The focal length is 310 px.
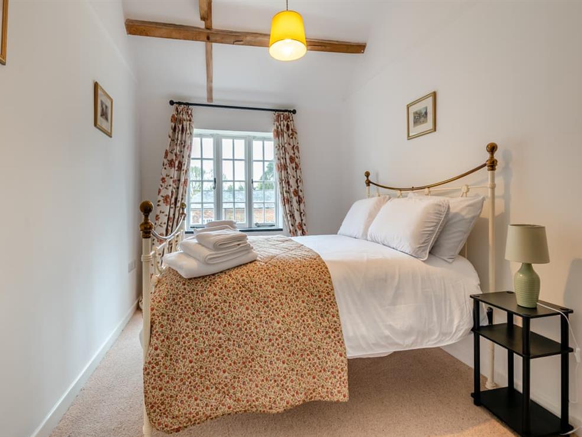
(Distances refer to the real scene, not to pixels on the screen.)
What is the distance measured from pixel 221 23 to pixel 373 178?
7.49 ft

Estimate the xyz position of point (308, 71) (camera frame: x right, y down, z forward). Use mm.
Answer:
(221, -1830, 3908)

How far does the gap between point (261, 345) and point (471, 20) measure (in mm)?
2503

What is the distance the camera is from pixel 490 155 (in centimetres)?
192

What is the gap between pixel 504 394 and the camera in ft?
5.88

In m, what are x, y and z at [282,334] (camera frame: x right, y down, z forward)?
(-0.04, 0.53, 1.45)

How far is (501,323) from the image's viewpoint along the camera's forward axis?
191cm

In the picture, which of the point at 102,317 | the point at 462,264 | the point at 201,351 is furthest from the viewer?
the point at 102,317

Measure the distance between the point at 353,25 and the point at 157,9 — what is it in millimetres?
2011

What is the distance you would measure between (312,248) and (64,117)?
1694mm

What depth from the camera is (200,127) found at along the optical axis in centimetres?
388

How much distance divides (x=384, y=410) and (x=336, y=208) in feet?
9.43

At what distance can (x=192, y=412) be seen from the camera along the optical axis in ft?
4.28

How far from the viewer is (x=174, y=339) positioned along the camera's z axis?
1334mm

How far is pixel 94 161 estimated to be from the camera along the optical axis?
7.31 feet

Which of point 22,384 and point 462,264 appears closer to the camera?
point 22,384

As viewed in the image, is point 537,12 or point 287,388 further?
point 537,12

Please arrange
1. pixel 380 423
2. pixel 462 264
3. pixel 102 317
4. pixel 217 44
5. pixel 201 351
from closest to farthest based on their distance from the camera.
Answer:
pixel 201 351 < pixel 380 423 < pixel 462 264 < pixel 102 317 < pixel 217 44

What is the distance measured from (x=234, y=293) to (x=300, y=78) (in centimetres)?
333

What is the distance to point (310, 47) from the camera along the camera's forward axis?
11.3ft

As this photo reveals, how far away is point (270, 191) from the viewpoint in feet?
14.1

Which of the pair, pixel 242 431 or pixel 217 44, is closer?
pixel 242 431

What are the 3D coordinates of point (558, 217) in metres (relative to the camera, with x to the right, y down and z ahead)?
(1.40, -0.01, 1.64)
